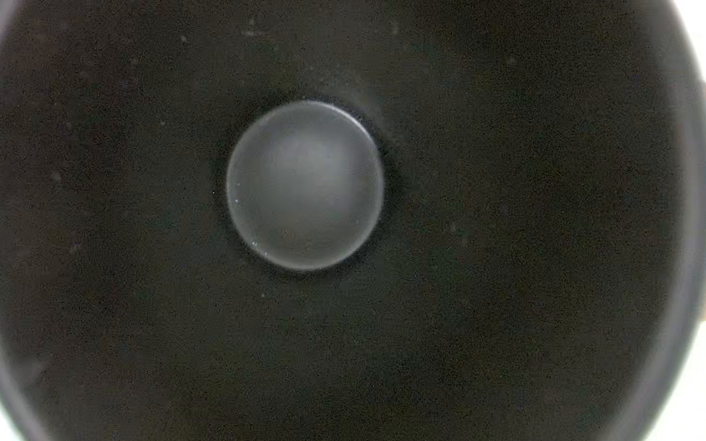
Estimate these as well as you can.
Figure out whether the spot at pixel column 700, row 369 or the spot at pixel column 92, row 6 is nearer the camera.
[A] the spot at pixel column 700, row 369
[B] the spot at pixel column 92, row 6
[B]
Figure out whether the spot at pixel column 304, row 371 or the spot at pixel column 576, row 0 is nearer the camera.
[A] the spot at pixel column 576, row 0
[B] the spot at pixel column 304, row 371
[A]
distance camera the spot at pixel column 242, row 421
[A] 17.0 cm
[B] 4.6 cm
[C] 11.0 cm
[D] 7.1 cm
[D]
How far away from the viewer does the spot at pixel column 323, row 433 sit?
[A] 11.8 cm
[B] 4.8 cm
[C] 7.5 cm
[C]
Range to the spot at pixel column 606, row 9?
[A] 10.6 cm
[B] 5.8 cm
[B]
